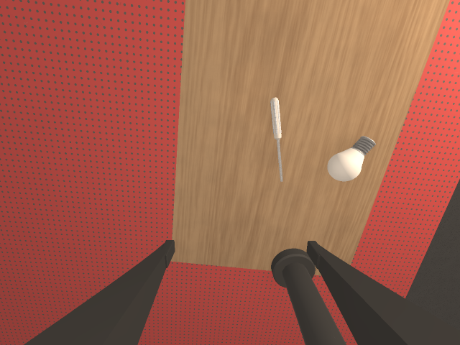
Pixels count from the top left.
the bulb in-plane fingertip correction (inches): right: 7, then up: 2
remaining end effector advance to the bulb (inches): 7
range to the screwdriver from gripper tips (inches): 9
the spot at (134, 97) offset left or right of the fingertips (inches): left: 7
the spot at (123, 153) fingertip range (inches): 11
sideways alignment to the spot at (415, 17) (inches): right: 11
